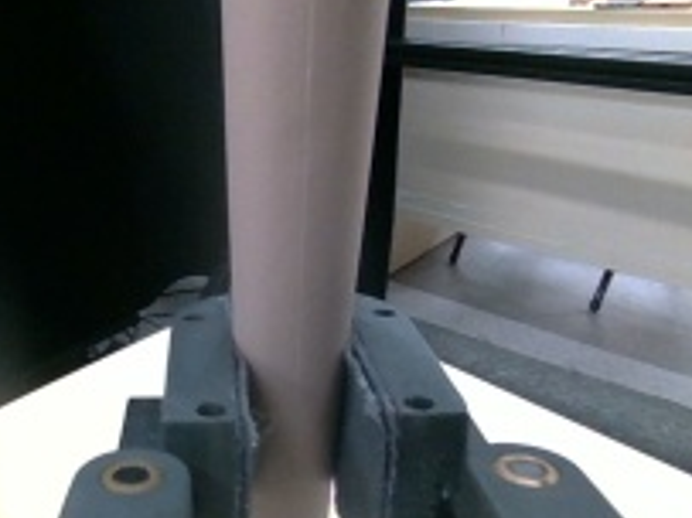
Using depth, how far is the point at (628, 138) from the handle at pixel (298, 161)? 1.524 m
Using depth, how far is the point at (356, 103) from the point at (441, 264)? 2.076 m
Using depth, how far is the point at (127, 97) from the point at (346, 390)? 1.530 m
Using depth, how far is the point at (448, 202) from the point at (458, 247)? 0.432 m
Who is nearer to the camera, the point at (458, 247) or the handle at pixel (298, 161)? the handle at pixel (298, 161)
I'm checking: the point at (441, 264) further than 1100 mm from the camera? yes
